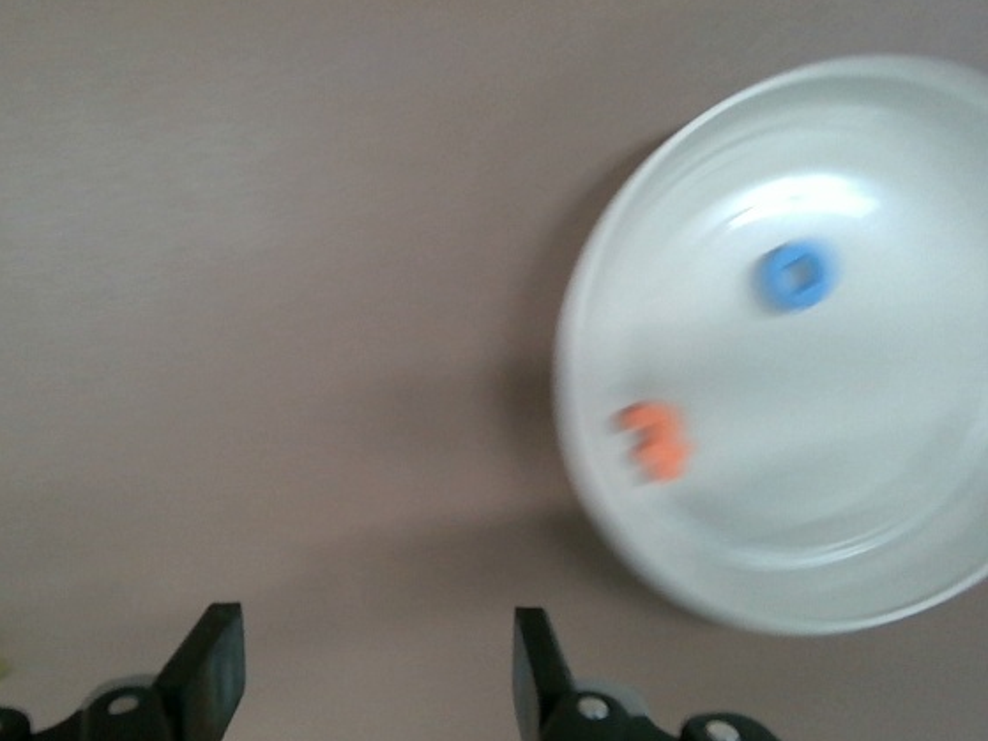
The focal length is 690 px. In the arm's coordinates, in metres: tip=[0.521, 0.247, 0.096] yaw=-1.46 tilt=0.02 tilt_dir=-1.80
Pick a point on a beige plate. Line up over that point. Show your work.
Beige plate: pixel (918, 547)
Spot straight below the gripper: (392, 512)
Gap right in the image: about 0.203 m
Gap up in the image: about -0.015 m
Image right, in the arm's axes = (cos(yaw), sin(yaw)) = (cos(-1.46), sin(-1.46)) = (0.111, -0.994)
Image up, in the arm's axes = (-sin(yaw), cos(yaw)) = (0.994, 0.111)
Move = gap right * image right + gap up * image up = 0.203 * (0.111, -0.994) + (-0.015) * (0.994, 0.111) = (0.008, -0.203) m
Goal = tip + move = (0.521, 0.247) + (0.008, -0.203) = (0.529, 0.044) m
Distance to move = sqrt(0.008^2 + (-0.203)^2) = 0.203 m
Lined up to begin with (within 0.02 m)? 0.203 >= 0.02, so no
